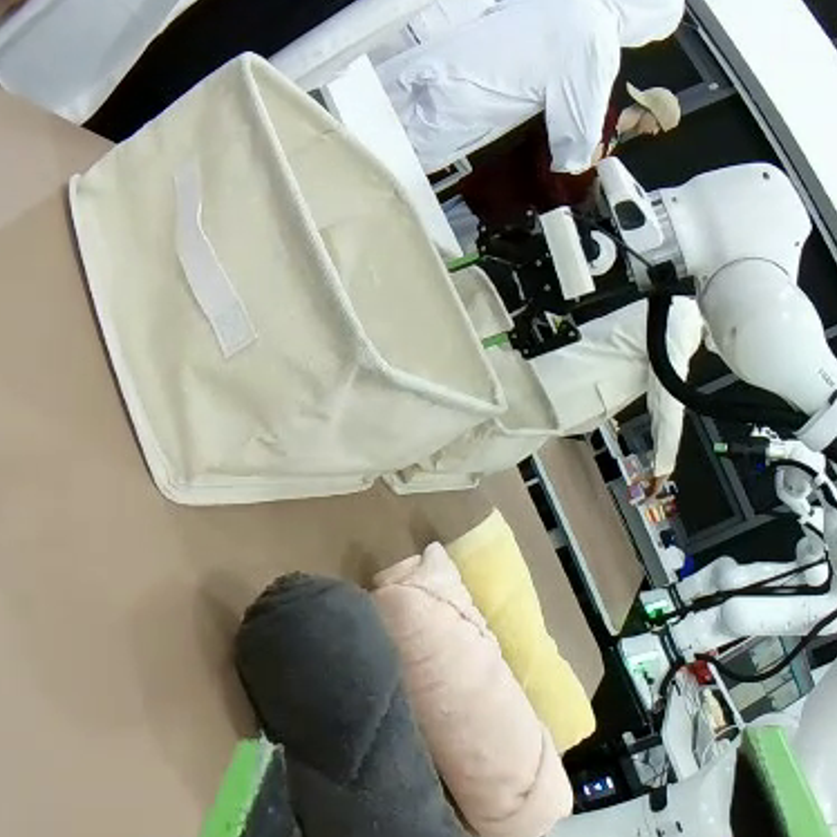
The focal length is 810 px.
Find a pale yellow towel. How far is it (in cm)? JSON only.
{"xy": [488, 560], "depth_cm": 69.1}
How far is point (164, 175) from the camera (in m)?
0.389
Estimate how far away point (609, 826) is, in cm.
103.6
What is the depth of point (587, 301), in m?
0.710
